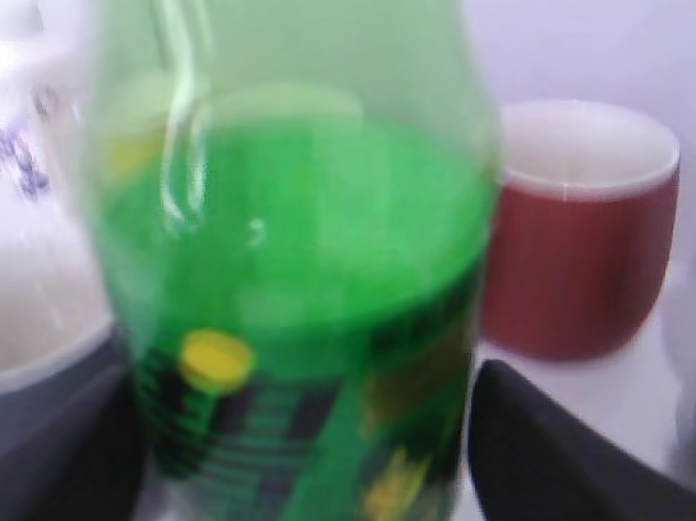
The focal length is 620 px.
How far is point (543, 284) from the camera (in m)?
0.199
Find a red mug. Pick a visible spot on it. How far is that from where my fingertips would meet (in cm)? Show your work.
Where the fingertips would meet: at (309, 414), depth ~ 12.1 cm
Red mug: at (581, 230), depth ~ 19.0 cm
Forward = object depth - fingertip depth = 19.0 - 12.1 = 6.9 cm
Right of the fingertips ~ 8.1 cm
Down from the fingertips ~ -4.1 cm
Distance = sqrt(forward**2 + right**2 + down**2) = sqrt(6.9**2 + 8.1**2 + (-4.1)**2) = 11.4 cm
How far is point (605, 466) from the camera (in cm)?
8.3
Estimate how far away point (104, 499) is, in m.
0.101
